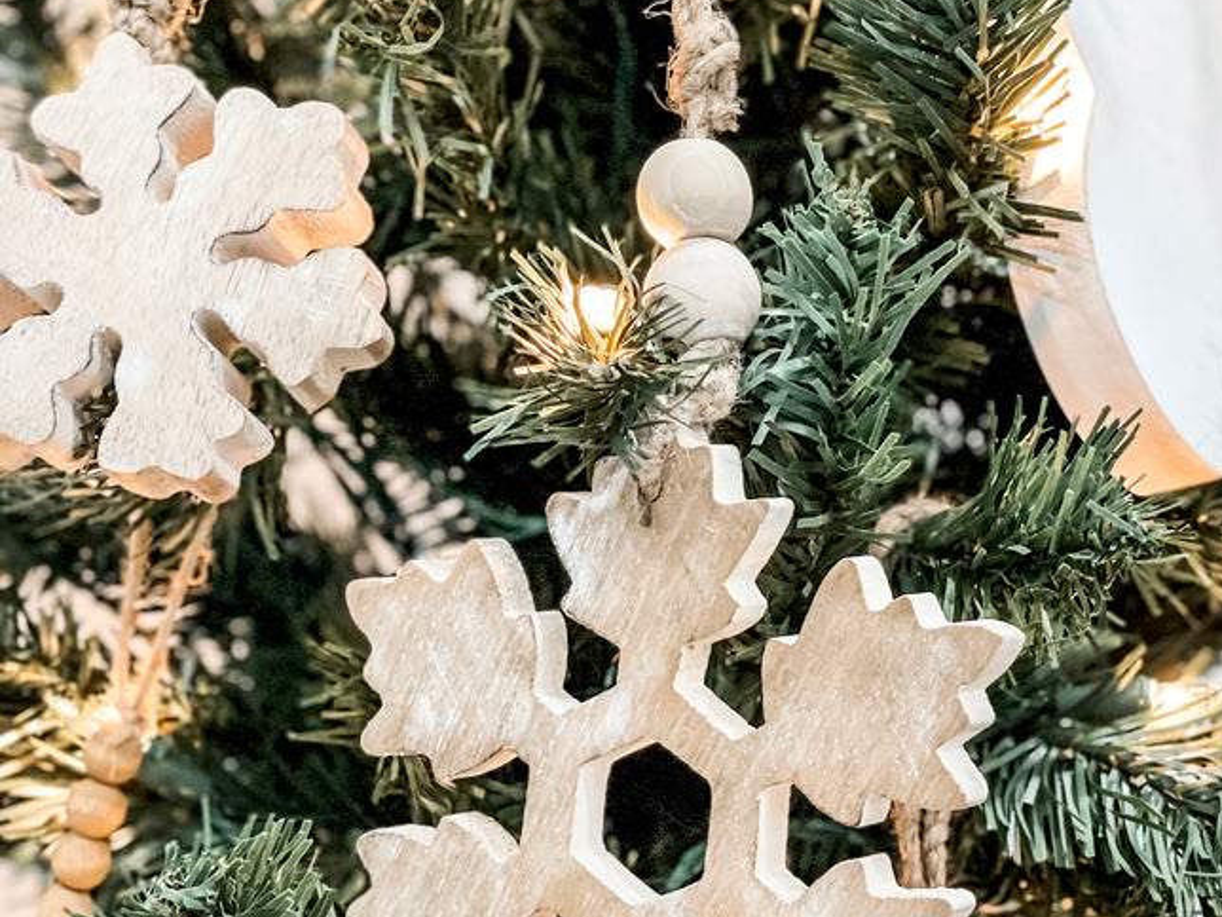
Say the depth of the large carved snowflake ornament at (811, 739). Answer: 38.5 cm
What's the as-the-crow-flies distance from the large carved snowflake ornament at (811, 739) to the knotted twine loop at (699, 19)? Answer: 11.3 cm
Guess how far the round wood bead at (695, 192) is from the lens. Answer: 40.5 cm
So how far is the spot at pixel (797, 445) from the round wood bead at (695, 192)? Answer: 4.1 cm
